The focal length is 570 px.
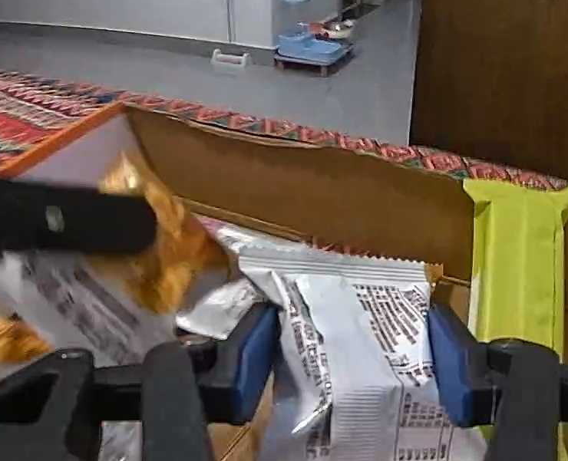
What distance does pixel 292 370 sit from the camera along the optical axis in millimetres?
127

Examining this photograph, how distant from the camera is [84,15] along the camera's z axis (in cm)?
320.2

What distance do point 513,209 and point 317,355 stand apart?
152mm

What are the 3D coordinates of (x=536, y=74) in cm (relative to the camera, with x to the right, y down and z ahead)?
(41.9, -26.0, 86.4)

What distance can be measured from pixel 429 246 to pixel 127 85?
257.9 centimetres

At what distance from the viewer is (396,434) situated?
123 millimetres

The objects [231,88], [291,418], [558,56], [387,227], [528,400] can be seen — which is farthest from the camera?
[231,88]

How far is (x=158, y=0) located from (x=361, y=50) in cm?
115.0

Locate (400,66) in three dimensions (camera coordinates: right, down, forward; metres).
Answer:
(0.581, -0.829, 2.764)

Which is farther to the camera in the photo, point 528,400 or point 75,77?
point 75,77

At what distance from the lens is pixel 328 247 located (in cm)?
32.6

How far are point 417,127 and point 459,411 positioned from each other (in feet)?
3.188

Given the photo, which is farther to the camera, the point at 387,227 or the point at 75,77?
the point at 75,77

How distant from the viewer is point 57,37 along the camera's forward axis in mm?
3379

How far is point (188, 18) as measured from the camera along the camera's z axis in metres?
2.855

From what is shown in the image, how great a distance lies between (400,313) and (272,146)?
0.193 meters

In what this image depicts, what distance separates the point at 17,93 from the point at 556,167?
85.1cm

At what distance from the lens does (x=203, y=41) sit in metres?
2.884

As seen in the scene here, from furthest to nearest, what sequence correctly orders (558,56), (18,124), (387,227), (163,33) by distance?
1. (163,33)
2. (558,56)
3. (18,124)
4. (387,227)

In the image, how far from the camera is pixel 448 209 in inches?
11.09

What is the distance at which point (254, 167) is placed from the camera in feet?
1.086

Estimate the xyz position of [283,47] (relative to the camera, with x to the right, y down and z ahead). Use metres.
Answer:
(-0.013, -0.884, 2.685)

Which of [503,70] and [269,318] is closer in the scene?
[269,318]
